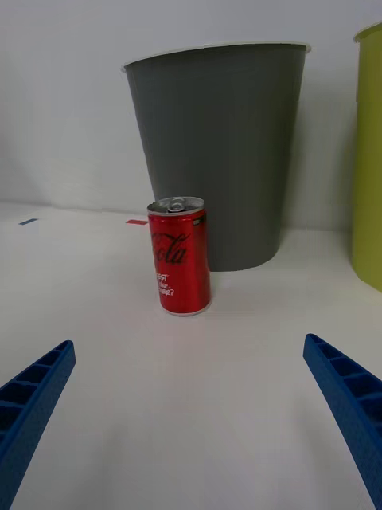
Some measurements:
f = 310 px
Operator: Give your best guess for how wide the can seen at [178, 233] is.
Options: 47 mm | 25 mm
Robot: 47 mm
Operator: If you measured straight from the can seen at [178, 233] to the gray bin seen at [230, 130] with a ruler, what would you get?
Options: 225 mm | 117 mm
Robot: 117 mm
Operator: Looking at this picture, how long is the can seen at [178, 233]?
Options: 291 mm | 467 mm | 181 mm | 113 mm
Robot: 113 mm
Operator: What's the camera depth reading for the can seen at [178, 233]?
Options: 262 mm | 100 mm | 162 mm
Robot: 262 mm
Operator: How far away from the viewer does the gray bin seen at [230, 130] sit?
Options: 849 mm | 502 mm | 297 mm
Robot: 297 mm
